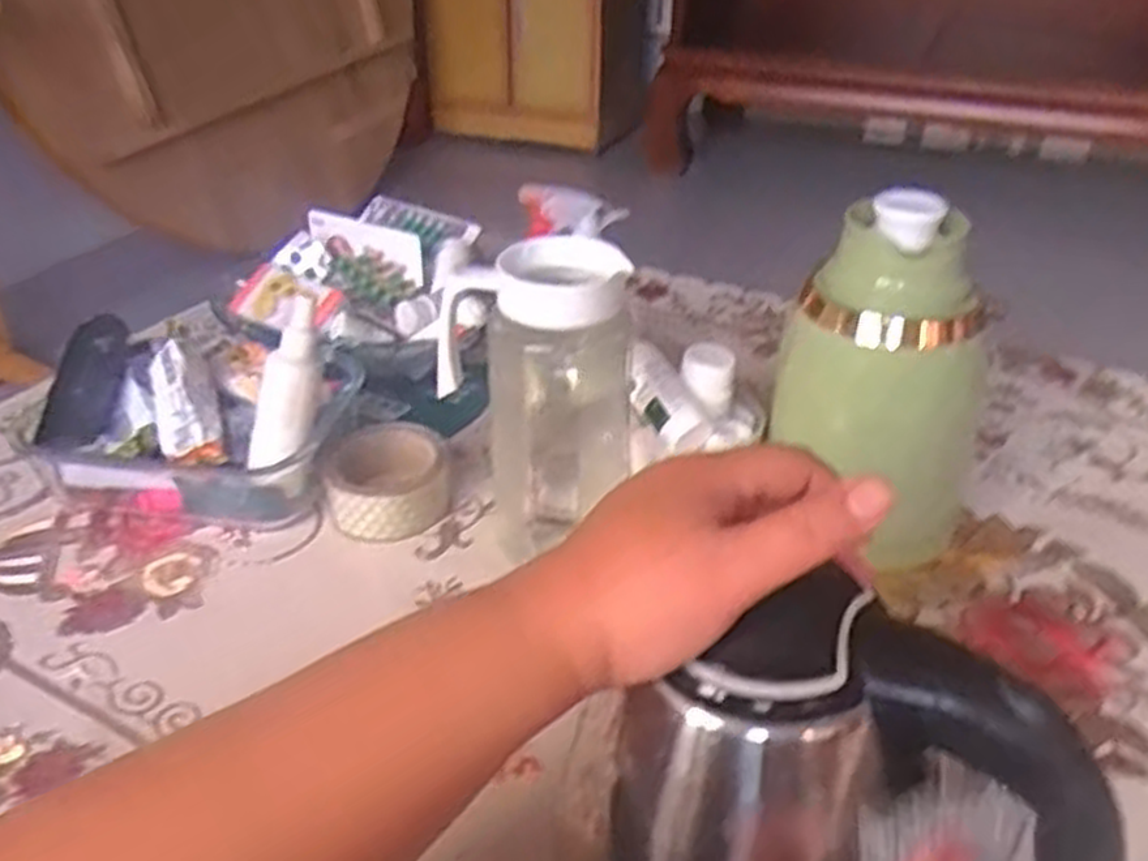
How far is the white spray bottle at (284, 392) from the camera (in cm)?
66.5
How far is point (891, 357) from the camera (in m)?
0.591
